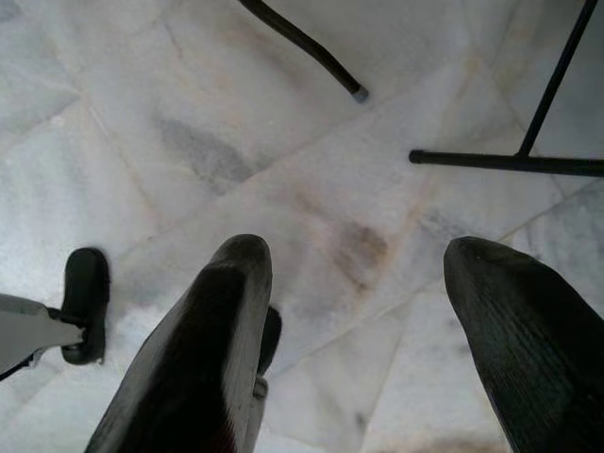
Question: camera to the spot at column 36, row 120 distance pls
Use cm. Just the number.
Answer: 65.9

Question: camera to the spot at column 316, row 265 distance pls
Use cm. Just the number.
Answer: 66.4

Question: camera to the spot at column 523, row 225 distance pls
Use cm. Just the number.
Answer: 67.3

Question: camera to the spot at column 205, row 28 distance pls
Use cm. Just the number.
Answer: 66.0

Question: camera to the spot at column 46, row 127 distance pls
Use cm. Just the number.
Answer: 65.9

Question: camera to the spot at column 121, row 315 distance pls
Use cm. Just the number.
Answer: 65.9

